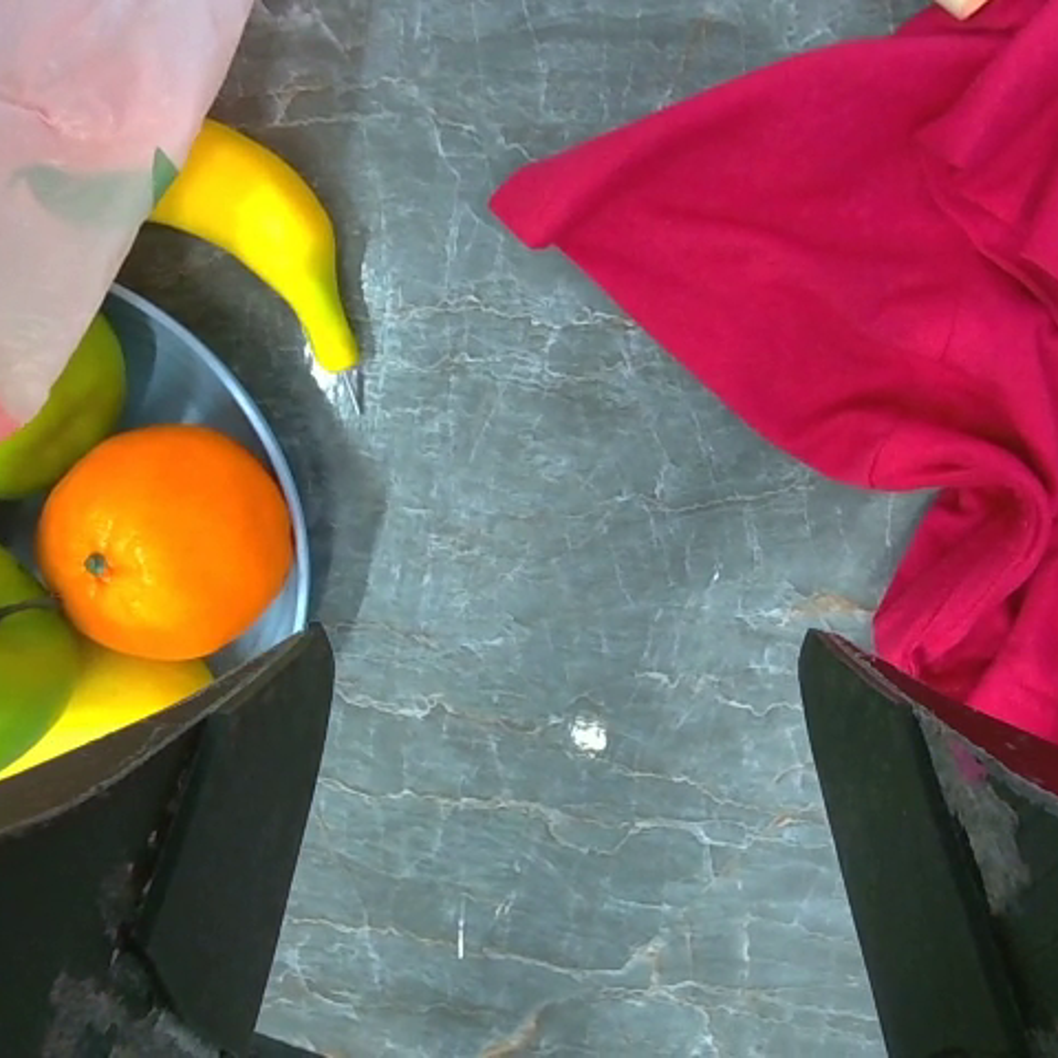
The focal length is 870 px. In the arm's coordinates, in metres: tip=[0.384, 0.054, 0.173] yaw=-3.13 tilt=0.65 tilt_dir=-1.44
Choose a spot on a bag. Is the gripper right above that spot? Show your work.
Bag: pixel (38, 122)
Spot straight below the gripper: (609, 490)
Error right in the image: about -0.149 m
Error up in the image: about 0.110 m
Image right, in the arm's axes = (cos(yaw), sin(yaw)) = (cos(-3.13), sin(-3.13)) = (-1.000, -0.012)
Image up, in the arm's axes = (-sin(yaw), cos(yaw)) = (0.012, -1.000)
Move = error right * image right + error up * image up = -0.149 * (-1.000, -0.012) + 0.110 * (0.012, -1.000) = (0.150, -0.108) m
Target = tip + move = (0.384, 0.054) + (0.150, -0.108) = (0.534, -0.054) m
Distance to move = sqrt(0.150^2 + (-0.108)^2) = 0.185 m
Lined up (within 0.02 m)? 0.185 >= 0.02, so no
